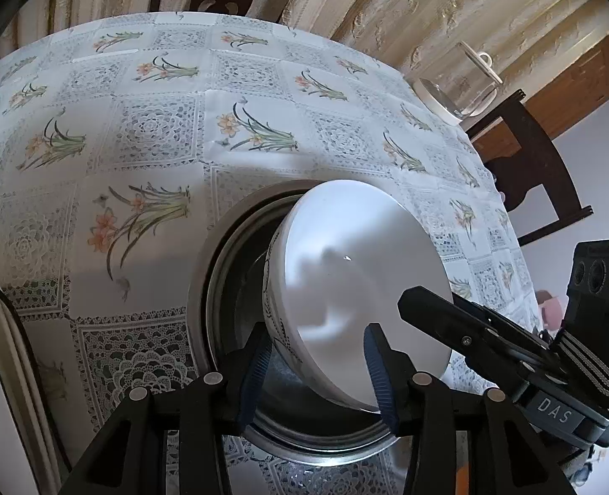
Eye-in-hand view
Which object has the greater depth, the steel bowl near 232,271 or the spot at pixel 215,415?
(a) the steel bowl near 232,271
(b) the spot at pixel 215,415
a

Which object has the greater depth, the spot at pixel 270,158 or the spot at pixel 165,246?
(a) the spot at pixel 270,158
(b) the spot at pixel 165,246
a

Which object has the greater depth, the spot at pixel 240,387 or the white bowl near 358,288?
(a) the white bowl near 358,288
(b) the spot at pixel 240,387
a

Which object has the greater depth, the spot at pixel 249,444 or the spot at pixel 536,219?
(a) the spot at pixel 536,219
(b) the spot at pixel 249,444
a

So how far away from us is the spot at pixel 465,168 in this picture?
(a) 0.418m
(b) 0.287m
a

